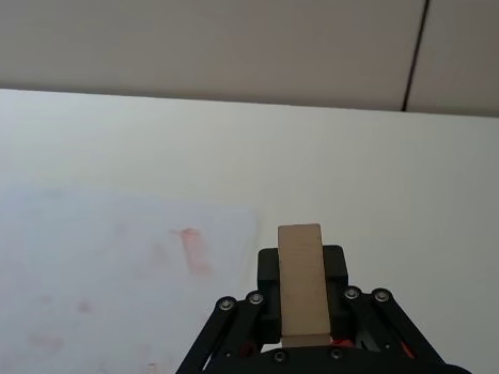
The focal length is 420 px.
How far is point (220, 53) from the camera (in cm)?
41.3
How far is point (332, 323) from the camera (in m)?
0.147
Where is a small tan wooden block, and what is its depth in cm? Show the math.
Location: (306, 323)
Edge pixels: (280, 286), (324, 284)
Size in pixels = sqrt((324 - 280)^2 + (286 - 284)^2) = 44 px
Physical size ≈ 1.7 cm
Distance = focal length * physical size / size in pixels = 420 * 1.7 / 44 = 16.2 cm
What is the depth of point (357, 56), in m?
0.401
